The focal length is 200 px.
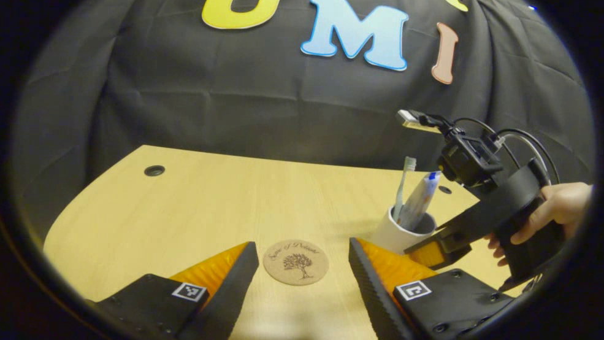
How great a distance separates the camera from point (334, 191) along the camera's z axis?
460 mm

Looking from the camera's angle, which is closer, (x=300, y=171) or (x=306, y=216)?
(x=306, y=216)

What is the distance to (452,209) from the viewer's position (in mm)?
421

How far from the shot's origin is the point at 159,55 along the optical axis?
484 millimetres

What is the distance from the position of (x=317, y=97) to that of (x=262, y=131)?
0.789 feet

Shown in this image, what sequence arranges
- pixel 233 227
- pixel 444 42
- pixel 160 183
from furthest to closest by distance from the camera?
pixel 444 42, pixel 160 183, pixel 233 227

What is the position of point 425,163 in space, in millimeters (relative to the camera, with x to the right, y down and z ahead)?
(588, -23, 805)

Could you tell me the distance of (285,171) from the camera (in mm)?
519

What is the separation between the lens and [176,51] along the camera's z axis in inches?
19.43

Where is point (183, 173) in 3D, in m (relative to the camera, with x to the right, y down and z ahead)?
(-0.276, 0.016, 0.399)

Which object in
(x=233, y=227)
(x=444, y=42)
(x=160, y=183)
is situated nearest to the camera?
(x=233, y=227)

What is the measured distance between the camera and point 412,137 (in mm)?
734

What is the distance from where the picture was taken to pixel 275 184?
0.45 metres

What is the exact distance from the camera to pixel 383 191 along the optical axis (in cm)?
49.6

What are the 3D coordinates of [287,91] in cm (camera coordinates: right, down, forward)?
(-5.0, -30.5, 62.6)

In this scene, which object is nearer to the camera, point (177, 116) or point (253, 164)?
point (253, 164)

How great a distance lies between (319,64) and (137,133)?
820 mm

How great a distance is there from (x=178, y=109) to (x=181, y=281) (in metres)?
0.74

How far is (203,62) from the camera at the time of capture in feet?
1.77

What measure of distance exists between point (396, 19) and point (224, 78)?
2.407ft

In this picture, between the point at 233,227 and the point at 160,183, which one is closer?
the point at 233,227

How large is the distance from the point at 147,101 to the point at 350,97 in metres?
0.81

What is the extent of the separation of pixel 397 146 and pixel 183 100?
88.1 centimetres
